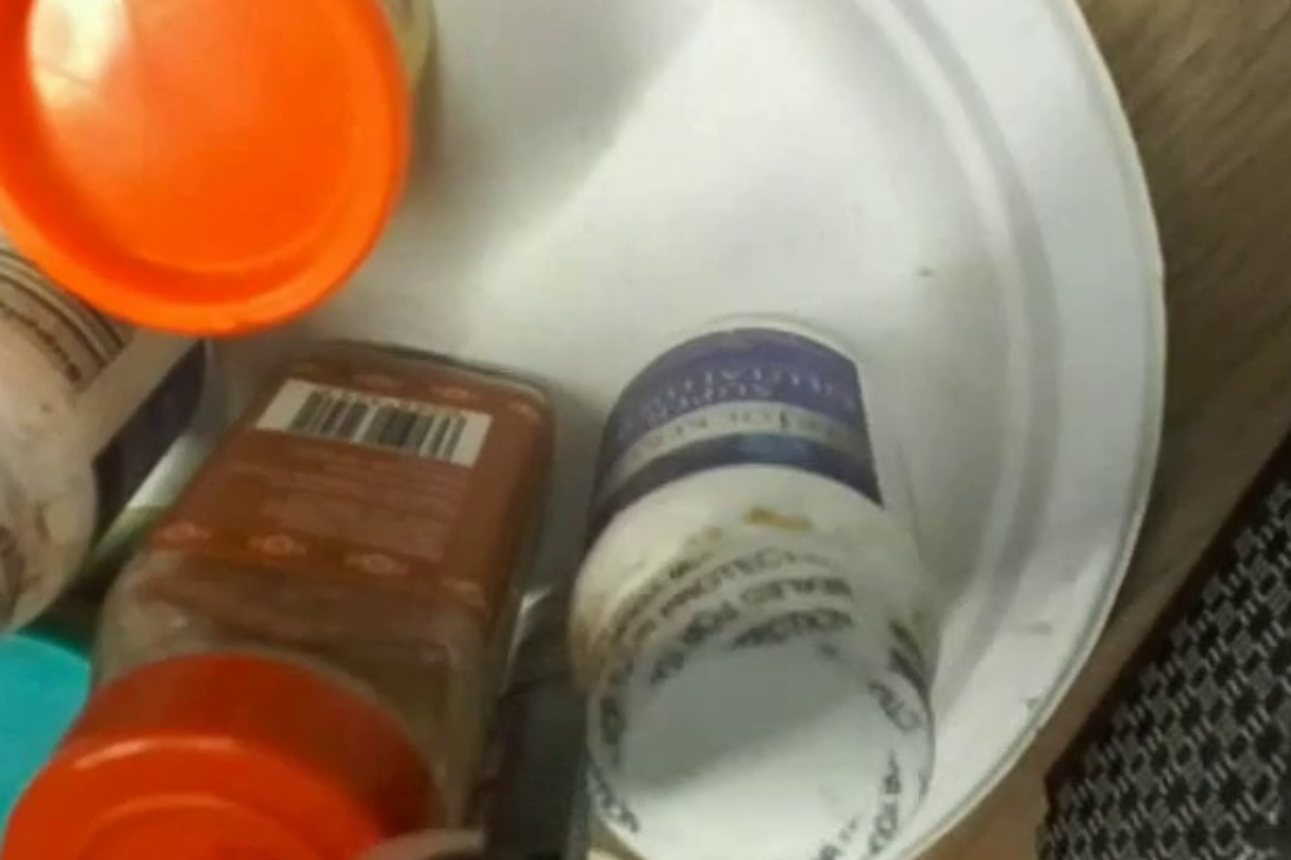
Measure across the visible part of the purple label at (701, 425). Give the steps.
Actual size ≈ 3.6 cm
Opposite edges: (606, 434), (864, 411)
Size in pixels = √((864 − 606)² + (434 − 411)²) = 259 px
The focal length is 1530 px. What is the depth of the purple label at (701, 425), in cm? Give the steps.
Distance = focal length × actual size / size in pixels = 1530 × 3.6 / 259 = 21.3 cm
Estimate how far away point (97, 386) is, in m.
0.195
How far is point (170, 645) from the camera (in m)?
0.163
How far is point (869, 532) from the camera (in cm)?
18.2
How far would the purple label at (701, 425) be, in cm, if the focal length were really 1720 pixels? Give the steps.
Distance = focal length × actual size / size in pixels = 1720 × 3.6 / 259 = 23.9 cm
